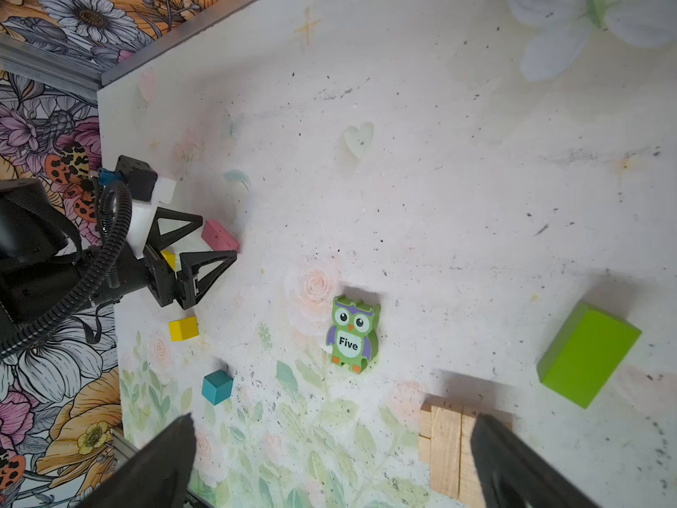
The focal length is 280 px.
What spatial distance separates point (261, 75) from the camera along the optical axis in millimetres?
361

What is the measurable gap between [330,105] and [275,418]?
37.4cm

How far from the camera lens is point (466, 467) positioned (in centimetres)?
23.2

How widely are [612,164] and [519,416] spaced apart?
0.19m

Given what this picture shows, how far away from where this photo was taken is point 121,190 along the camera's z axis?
23.6cm

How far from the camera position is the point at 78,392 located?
0.60 m

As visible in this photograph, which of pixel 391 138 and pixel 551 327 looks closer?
pixel 551 327

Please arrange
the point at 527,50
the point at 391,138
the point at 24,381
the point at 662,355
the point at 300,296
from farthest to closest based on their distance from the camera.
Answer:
the point at 24,381 → the point at 300,296 → the point at 391,138 → the point at 527,50 → the point at 662,355

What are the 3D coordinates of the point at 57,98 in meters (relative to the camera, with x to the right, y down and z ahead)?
(-0.560, -0.290, 0.573)

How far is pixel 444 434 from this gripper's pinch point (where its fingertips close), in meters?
0.20

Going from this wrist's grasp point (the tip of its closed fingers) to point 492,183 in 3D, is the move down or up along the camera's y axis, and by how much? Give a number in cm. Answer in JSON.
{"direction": "up", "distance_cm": 10.9}

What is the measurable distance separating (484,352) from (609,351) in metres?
0.08

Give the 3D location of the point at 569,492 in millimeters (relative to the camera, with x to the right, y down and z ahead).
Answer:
(51, 49, 61)

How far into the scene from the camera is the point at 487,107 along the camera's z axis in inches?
9.51

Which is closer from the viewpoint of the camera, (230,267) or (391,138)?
(391,138)

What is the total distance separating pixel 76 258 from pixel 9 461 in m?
0.56

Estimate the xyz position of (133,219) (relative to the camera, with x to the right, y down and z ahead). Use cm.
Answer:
(-21.2, -3.3, 29.3)

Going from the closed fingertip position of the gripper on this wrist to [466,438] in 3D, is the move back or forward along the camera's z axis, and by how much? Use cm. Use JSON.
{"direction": "forward", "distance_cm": 13.9}

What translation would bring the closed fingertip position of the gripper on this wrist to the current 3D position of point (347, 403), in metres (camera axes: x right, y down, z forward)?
(0.012, 0.107, 0.230)

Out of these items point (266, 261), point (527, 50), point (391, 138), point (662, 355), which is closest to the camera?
point (662, 355)

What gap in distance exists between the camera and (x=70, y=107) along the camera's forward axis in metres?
0.59

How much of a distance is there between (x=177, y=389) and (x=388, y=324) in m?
0.43

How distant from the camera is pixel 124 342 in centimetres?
59.2

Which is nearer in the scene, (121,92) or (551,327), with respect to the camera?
(551,327)

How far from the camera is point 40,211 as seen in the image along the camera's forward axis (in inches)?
9.89

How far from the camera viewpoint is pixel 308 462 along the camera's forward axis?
13.98 inches

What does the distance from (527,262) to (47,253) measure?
16.47 inches
